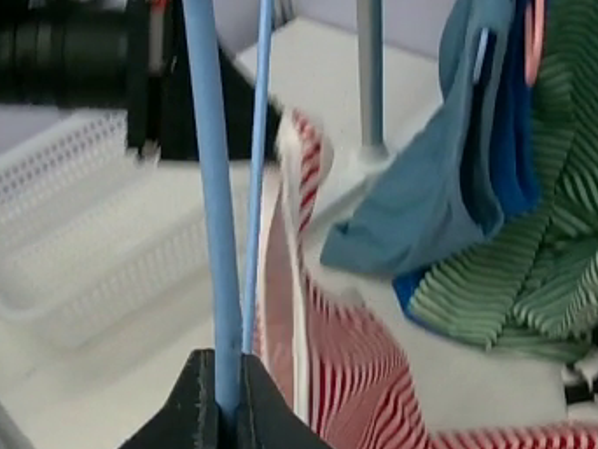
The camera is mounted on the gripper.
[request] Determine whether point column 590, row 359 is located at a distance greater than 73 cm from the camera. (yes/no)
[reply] no
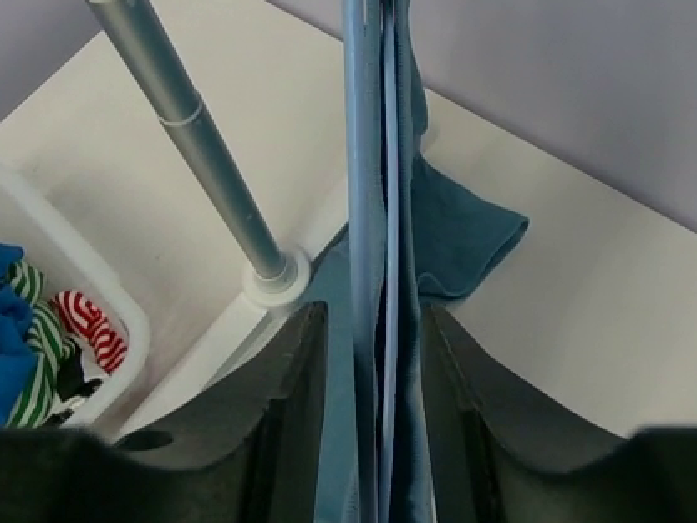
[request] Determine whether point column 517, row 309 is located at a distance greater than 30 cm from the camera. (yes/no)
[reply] yes
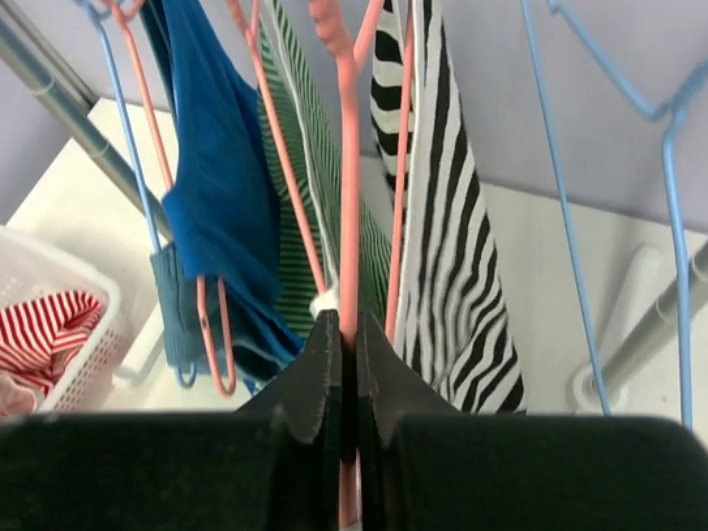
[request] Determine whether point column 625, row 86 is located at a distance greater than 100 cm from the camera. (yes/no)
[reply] no
